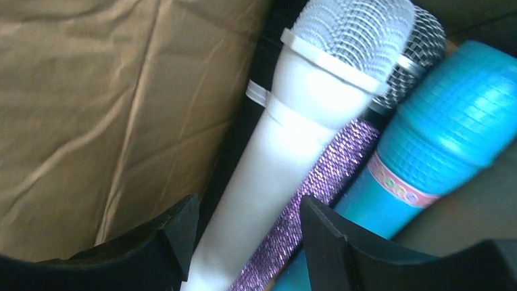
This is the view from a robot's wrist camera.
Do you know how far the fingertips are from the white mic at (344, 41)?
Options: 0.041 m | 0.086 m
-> 0.086 m
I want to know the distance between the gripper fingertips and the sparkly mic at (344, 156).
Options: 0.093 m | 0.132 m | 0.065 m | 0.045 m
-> 0.065 m
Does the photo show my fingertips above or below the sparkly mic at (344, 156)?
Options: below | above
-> below
